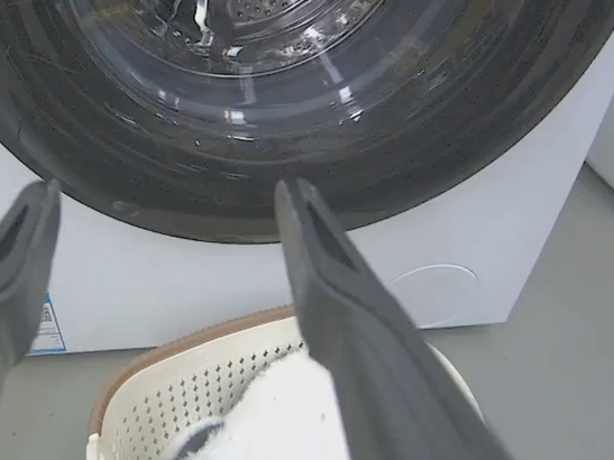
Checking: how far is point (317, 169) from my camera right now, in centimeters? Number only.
47
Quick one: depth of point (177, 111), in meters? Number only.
0.46
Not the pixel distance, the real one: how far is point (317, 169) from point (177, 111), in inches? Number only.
5
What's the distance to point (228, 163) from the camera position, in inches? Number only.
18
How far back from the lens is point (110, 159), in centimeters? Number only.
43
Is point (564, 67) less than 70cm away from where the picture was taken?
Yes
